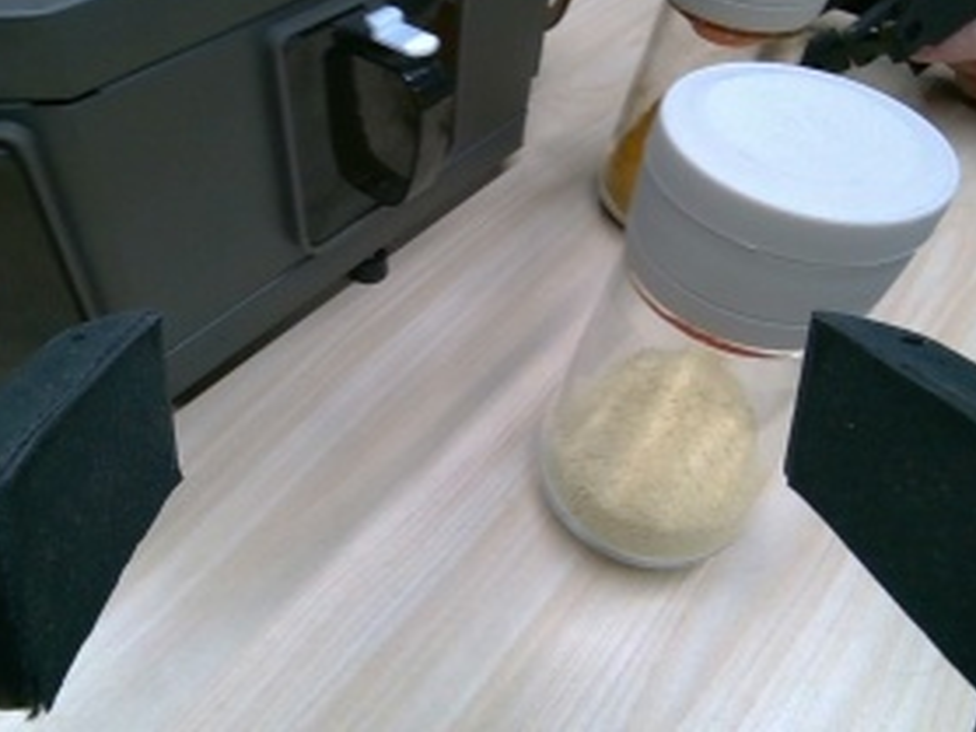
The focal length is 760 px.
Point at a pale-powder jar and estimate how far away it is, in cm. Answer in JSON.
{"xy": [743, 313], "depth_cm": 12.7}
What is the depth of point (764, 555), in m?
0.182
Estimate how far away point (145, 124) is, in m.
0.149
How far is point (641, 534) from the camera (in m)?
0.166
